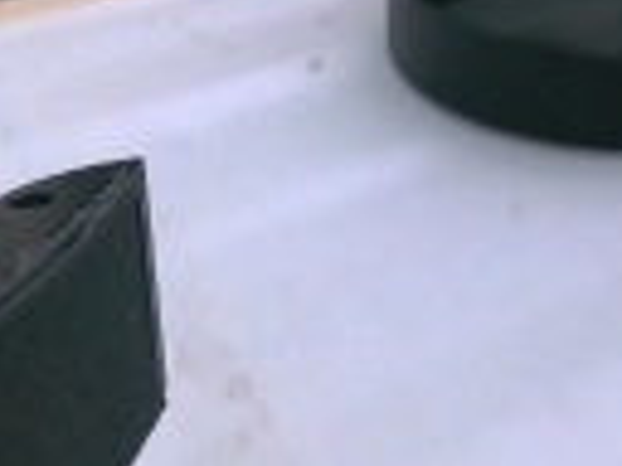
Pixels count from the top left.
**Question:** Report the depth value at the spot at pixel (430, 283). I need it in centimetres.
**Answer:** 24.1 centimetres

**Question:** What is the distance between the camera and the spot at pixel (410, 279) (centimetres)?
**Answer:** 24.4 centimetres

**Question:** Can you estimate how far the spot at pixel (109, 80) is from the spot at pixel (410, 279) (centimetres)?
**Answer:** 14.0 centimetres

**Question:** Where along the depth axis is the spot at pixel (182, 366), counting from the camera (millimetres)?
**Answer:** 227 millimetres

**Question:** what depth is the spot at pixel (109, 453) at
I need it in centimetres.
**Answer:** 9.4 centimetres

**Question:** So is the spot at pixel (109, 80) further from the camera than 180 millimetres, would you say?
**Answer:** yes

